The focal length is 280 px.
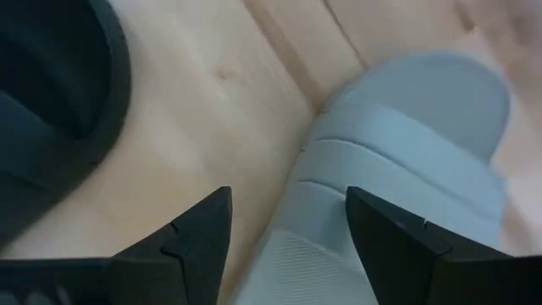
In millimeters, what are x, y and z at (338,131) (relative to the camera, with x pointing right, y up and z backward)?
(37, 11, -148)

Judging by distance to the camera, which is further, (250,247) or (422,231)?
(250,247)

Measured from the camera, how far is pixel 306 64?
17.0 cm

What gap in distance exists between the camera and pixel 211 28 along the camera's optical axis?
0.530 ft

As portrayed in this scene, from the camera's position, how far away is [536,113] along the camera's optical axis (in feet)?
0.645

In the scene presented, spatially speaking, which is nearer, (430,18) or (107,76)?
(107,76)

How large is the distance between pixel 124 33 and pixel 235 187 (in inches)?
4.26

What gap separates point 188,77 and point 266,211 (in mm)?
91

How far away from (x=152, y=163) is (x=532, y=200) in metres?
0.261

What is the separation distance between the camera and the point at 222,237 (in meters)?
0.086

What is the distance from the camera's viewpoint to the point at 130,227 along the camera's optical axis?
15.5 centimetres

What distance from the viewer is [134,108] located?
6.10 inches

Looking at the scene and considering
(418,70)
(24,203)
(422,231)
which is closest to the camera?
(422,231)

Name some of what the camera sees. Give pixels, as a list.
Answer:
- grey slide (398, 179)

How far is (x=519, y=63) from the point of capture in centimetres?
19.4

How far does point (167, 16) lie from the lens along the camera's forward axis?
0.158 meters

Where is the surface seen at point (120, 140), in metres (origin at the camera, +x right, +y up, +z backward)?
(-0.084, 0.007, -0.154)
